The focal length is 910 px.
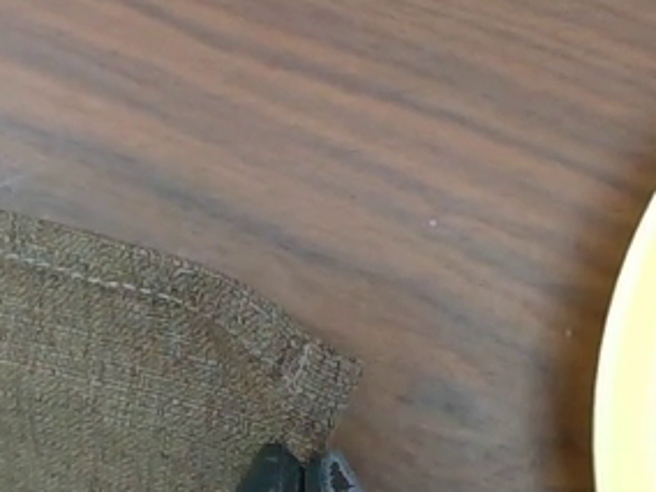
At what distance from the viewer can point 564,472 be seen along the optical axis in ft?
0.659

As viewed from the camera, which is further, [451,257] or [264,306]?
[451,257]

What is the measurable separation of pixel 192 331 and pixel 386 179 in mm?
57

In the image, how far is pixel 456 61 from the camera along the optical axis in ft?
0.700

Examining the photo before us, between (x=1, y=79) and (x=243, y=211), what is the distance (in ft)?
0.210

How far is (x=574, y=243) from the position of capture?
0.682 ft

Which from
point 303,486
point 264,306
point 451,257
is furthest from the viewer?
point 451,257

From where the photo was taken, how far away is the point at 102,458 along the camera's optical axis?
191 millimetres

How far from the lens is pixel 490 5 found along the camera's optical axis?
0.215 m

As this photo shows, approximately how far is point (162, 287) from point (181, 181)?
0.103ft

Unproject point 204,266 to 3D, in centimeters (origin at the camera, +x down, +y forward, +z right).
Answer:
(0.5, 20.7, -2.8)

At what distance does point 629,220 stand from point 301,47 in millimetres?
84

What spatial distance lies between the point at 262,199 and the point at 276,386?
4.6cm

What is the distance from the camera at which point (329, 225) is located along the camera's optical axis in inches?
8.21

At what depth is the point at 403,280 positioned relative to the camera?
207 millimetres

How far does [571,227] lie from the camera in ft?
0.683

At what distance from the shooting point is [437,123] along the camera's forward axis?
211 mm

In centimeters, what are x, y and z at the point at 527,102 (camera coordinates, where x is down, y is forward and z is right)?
(-3.2, 21.2, 4.5)

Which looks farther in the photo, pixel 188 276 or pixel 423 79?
pixel 423 79

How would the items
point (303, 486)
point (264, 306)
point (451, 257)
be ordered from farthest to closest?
point (451, 257) > point (264, 306) > point (303, 486)

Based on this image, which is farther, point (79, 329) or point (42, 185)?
point (42, 185)

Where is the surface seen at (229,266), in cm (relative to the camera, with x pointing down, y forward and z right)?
(0.5, 20.7, -2.2)
